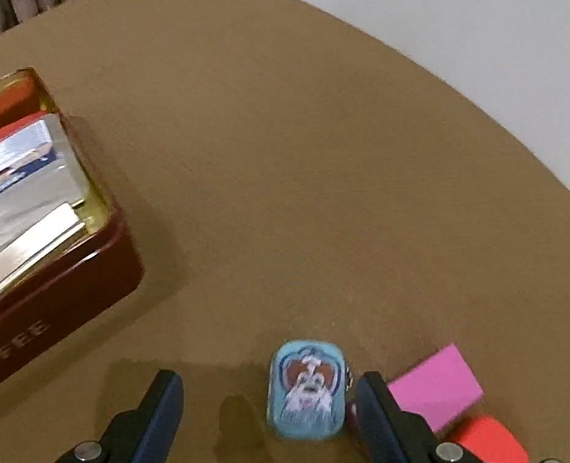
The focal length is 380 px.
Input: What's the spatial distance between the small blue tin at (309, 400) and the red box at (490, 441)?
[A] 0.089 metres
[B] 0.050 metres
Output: [A] 0.089 metres
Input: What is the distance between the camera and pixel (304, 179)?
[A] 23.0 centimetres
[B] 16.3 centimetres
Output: [A] 23.0 centimetres
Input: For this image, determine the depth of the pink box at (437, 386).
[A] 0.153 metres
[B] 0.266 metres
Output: [A] 0.153 metres
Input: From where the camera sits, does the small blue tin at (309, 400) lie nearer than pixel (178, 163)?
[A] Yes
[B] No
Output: [A] Yes
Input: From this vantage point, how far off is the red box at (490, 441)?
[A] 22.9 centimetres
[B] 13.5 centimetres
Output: [B] 13.5 centimetres
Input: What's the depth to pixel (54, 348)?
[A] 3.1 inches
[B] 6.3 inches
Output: [B] 6.3 inches
